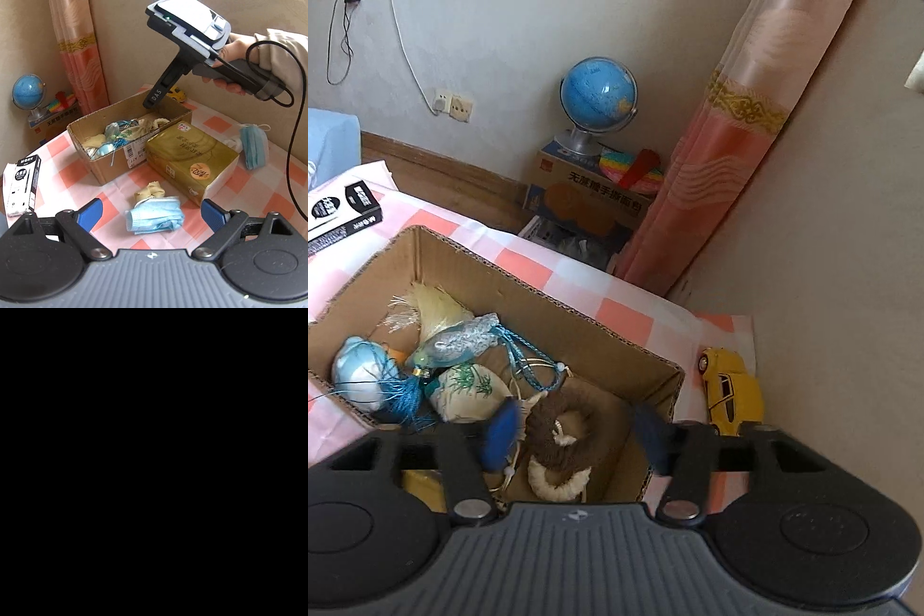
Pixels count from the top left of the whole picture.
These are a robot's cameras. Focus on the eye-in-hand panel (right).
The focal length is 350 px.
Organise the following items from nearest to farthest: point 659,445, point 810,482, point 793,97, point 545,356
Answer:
point 810,482 → point 659,445 → point 545,356 → point 793,97

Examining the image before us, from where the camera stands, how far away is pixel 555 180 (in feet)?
2.98

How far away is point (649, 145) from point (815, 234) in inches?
31.02

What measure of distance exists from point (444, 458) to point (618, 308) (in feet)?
0.94

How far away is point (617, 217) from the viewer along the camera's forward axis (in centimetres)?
94.0

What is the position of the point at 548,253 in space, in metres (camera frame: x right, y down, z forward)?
(-0.069, -0.057, 0.362)

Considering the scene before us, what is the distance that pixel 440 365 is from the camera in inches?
8.02

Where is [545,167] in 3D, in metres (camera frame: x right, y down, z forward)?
(-0.183, -0.383, 0.890)

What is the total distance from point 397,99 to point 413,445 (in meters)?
1.48

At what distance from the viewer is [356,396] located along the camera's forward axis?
0.16 metres

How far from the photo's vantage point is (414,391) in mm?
184

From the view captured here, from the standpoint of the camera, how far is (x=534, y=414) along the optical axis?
0.22m

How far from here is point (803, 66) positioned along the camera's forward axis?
1.479ft

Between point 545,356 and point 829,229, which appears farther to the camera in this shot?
point 829,229

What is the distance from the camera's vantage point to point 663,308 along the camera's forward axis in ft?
1.24

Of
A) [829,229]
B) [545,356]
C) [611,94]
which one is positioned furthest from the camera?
[611,94]

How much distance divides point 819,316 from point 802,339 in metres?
0.03

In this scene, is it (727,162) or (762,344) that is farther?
(727,162)

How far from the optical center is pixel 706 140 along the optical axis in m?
0.60

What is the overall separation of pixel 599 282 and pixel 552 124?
895mm

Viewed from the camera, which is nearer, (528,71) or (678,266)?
(678,266)

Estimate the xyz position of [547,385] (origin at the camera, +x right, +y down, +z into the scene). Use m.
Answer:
(-0.053, 0.059, 0.265)

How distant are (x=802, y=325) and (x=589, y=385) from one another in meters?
0.23
